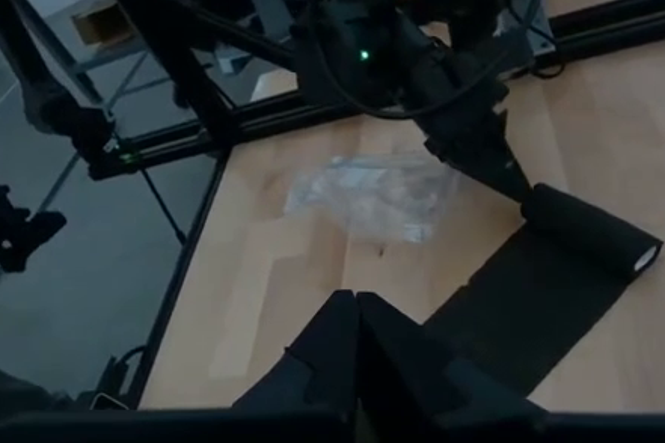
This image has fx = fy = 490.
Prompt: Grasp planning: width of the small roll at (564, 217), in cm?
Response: 3.8 cm

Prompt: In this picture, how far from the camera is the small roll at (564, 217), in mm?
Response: 399 mm

